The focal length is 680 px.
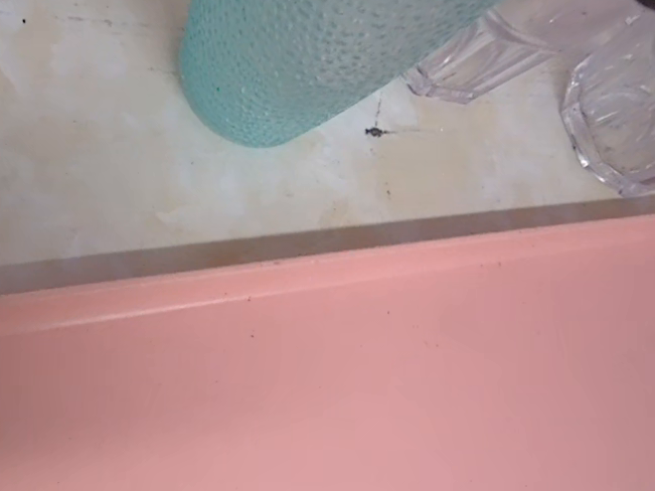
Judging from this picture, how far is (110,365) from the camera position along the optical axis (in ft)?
0.667

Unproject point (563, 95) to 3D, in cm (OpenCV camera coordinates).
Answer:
(10.7, -6.6, 34.6)

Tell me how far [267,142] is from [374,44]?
3.04 inches

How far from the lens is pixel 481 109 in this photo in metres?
0.316

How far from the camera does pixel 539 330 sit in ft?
0.966

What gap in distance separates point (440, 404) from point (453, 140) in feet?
0.349

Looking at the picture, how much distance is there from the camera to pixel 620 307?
1.050ft

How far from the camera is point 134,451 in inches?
7.90

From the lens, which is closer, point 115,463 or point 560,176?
point 115,463

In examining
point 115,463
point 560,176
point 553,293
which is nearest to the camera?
point 115,463

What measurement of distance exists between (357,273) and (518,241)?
0.250ft

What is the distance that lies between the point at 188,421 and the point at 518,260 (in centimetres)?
15.6

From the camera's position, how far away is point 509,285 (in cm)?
29.3

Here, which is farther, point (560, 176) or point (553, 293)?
point (560, 176)

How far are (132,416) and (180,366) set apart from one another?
0.071 ft

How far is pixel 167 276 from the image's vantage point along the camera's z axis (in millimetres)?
210

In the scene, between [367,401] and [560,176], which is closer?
[367,401]

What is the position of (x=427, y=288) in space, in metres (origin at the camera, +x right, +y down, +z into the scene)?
(0.035, 0.015, 0.271)

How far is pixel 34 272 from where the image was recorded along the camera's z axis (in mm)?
200

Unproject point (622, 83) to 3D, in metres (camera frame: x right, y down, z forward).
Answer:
(0.119, -0.064, 0.312)

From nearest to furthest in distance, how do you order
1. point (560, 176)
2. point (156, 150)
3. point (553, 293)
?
1. point (156, 150)
2. point (553, 293)
3. point (560, 176)

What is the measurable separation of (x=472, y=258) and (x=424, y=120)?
5.8 centimetres

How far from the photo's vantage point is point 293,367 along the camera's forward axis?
0.235 metres
